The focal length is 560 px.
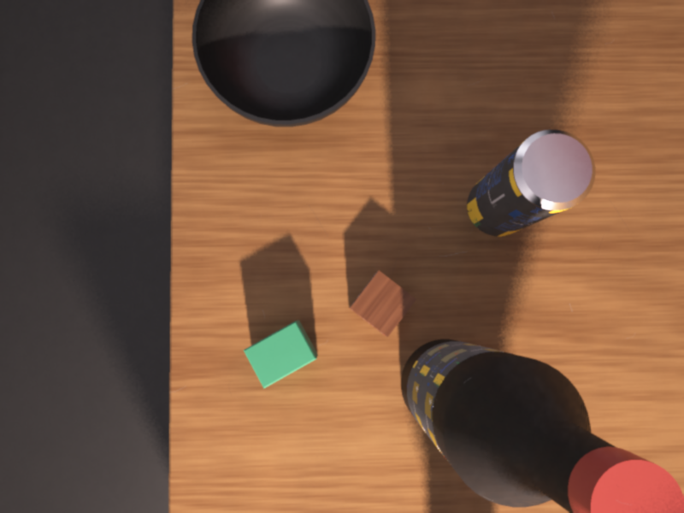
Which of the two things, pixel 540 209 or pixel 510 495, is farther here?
pixel 540 209

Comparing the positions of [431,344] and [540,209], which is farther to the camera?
[431,344]

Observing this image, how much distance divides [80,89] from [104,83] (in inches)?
2.01

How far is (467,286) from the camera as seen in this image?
483 mm

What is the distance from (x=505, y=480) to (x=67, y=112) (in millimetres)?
1194

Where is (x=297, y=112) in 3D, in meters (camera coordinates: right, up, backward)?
(-0.039, 0.124, -0.483)

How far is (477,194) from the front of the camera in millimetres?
450

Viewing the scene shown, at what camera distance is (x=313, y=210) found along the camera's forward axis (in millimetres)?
487

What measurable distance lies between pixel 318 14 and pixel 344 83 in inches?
2.70

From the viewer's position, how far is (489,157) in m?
0.49

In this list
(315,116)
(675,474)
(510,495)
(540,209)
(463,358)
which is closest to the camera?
(510,495)

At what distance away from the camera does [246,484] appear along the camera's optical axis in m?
0.46

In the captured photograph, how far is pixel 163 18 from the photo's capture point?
3.923 ft

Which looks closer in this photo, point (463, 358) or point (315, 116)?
point (463, 358)

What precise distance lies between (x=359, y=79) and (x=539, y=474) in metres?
0.33

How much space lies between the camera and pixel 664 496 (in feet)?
0.58

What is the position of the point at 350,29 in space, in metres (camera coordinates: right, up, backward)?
(0.007, 0.195, -0.482)

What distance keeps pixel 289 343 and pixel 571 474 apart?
268 millimetres

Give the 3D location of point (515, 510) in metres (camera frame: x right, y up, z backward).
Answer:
(0.144, -0.211, -0.466)

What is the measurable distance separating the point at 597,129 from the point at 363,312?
267 mm

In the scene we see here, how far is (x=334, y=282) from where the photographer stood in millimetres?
482

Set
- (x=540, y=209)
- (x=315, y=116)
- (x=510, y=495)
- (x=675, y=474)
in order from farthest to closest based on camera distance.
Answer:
(x=675, y=474) → (x=315, y=116) → (x=540, y=209) → (x=510, y=495)

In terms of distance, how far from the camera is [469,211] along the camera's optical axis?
478 mm
